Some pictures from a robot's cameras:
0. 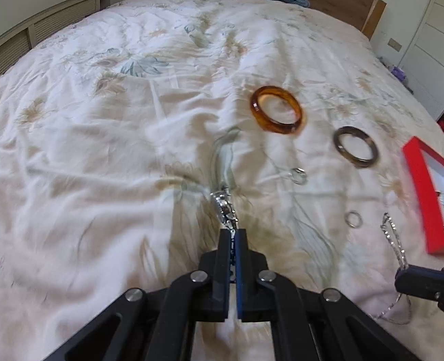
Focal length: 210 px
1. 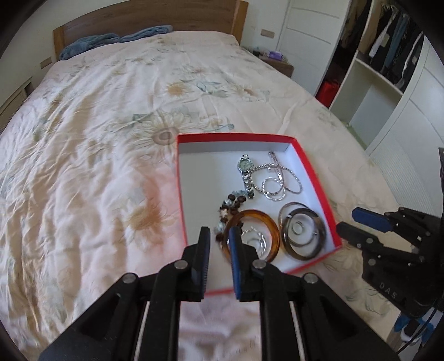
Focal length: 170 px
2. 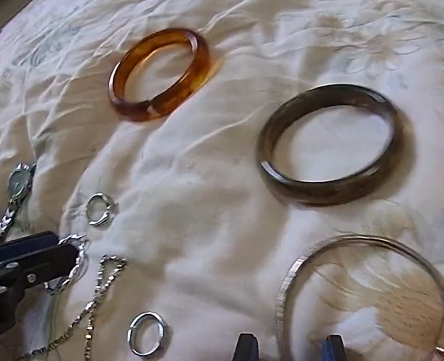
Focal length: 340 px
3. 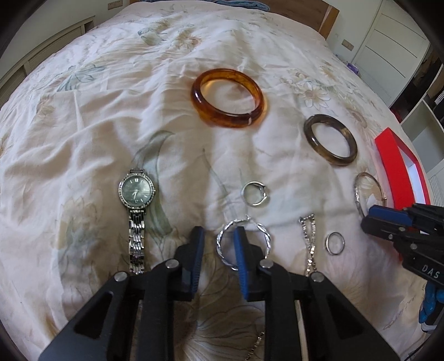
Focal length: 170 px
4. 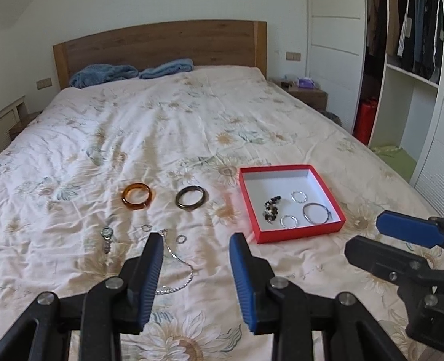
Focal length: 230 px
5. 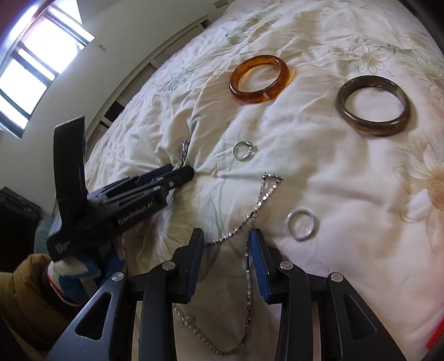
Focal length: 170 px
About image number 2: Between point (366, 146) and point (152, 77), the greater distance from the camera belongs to point (152, 77).
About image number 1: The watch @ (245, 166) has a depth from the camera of 26.2 centimeters.
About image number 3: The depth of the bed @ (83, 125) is 10.2 centimeters.
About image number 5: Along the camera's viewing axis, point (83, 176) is 9.9 centimeters out.
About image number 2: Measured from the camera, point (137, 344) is 13.7 centimeters away.
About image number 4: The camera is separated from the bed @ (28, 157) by 72.9 centimeters.
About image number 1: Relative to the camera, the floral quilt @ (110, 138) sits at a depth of 26.2 centimeters.
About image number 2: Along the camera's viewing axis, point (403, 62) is 17.1 centimeters out.
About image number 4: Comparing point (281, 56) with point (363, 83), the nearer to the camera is point (363, 83).
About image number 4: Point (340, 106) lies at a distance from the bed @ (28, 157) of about 215.5 centimeters.
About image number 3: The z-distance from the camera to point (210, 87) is 15.2 centimeters.
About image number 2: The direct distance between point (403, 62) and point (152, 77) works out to 16.2 centimeters.
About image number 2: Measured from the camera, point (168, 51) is 23.8 centimeters away.
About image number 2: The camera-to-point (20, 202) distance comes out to 21.0 centimeters.
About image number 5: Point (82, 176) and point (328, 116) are 20.2 centimeters apart.
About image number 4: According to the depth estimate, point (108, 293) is 6.7 centimeters from the camera.
